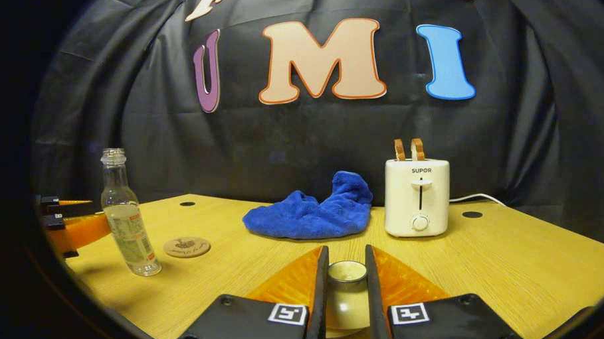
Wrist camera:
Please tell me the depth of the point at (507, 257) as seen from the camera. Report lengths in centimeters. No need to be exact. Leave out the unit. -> 19
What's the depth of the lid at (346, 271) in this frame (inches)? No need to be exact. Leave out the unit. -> 5
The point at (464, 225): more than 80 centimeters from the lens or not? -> No
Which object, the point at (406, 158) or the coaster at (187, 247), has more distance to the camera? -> point at (406, 158)
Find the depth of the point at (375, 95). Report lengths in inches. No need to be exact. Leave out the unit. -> 22
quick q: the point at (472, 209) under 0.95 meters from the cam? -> Yes
